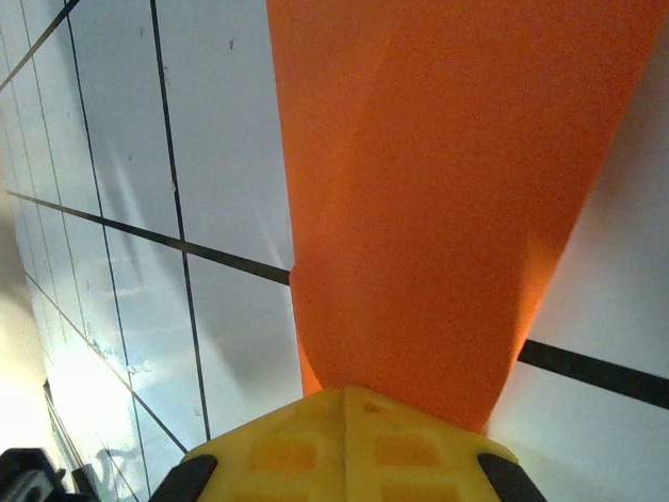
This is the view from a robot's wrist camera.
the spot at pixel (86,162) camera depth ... 220 mm.
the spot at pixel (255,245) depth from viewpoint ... 113 mm.
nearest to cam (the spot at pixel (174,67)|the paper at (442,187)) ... The paper at (442,187).
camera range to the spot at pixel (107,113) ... 183 mm.
